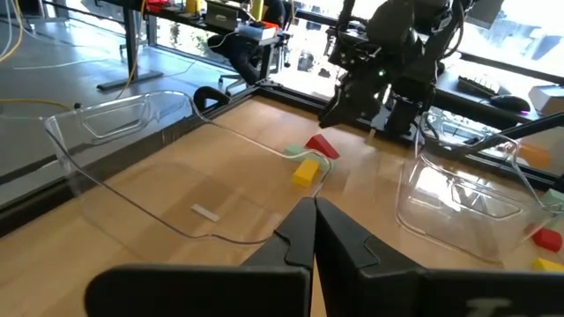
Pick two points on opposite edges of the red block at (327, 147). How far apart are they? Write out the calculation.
True span ≈ 6.2 cm
Endpoints: (310, 140), (338, 152)
Span in the image = √((338 − 310)² + (152 − 140)²) = 30 px
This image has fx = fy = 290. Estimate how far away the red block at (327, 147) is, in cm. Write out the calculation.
Distance from the camera = focal length × true span ÷ span in the image = 290 × 6.2 ÷ 30 = 59.9 cm
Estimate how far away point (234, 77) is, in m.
3.41
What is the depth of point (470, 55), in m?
2.88
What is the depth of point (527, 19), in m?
2.61
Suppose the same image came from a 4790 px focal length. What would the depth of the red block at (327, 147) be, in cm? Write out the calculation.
Distance from the camera = focal length × true span ÷ span in the image = 4790 × 6.2 ÷ 30 = 989.9 cm
